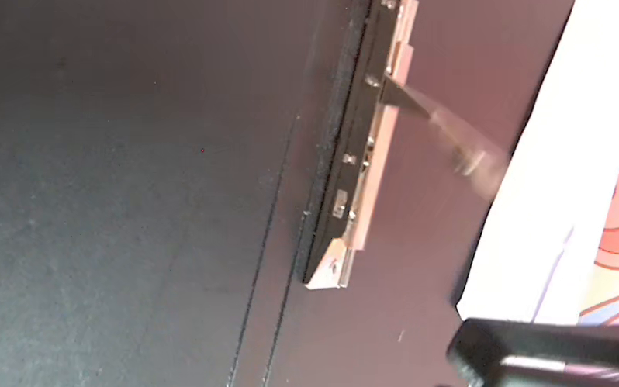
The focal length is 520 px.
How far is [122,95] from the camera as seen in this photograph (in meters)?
0.100

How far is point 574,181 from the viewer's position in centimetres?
52.6

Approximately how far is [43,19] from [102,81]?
0.055 ft

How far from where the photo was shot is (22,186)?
0.283 feet

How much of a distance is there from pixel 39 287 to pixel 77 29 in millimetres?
48

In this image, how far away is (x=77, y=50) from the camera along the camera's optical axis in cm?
8.8

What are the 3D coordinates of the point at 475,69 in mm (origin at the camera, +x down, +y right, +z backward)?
(-57, 75, -267)

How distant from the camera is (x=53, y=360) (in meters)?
0.105

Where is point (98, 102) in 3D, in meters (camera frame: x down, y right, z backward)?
(-0.017, -0.041, -0.095)

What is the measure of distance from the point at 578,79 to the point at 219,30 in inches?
15.81

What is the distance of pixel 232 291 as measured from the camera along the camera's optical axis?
0.149 meters

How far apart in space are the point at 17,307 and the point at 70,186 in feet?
0.079

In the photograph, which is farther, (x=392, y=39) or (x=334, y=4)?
(x=392, y=39)

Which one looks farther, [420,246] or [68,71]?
[420,246]

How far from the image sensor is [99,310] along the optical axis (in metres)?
0.110

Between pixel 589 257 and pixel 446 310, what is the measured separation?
43.0 cm

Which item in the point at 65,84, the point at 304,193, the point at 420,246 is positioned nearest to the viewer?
the point at 65,84

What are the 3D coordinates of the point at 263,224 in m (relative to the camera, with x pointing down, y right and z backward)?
(0.008, -0.014, -0.153)

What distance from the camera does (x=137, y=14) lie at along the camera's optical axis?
98 millimetres

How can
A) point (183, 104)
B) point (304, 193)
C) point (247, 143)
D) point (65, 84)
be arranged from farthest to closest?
point (304, 193)
point (247, 143)
point (183, 104)
point (65, 84)

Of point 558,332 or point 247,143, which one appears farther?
point 558,332

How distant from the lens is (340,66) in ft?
0.548

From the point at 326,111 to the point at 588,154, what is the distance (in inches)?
17.70
